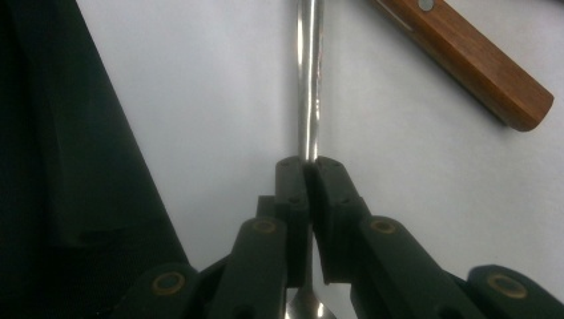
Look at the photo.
Query: I'd like the distance from the camera to the surface at [176, 51]. Use mm.
Result: 113 millimetres
Query: In this photo, does the metal utensil at [306, 80] lie less than 250 millimetres from the point the shot was taken from? Answer yes or no.
Result: yes
Query: Which of the surface at [96, 254] and the surface at [499, 294] is at the front, depth-wise?
Result: the surface at [499, 294]
Query: i need the depth for the surface at [232, 33]
Use mm.
Result: 112 millimetres
Query: What distance separates the surface at [204, 95] from the camera, in mm?
Result: 115 millimetres
Query: Camera distance of the surface at [426, 245], in mm?
Result: 121 millimetres
Query: Need depth of the surface at [435, 27] from the camera. Use mm.
Result: 100 millimetres
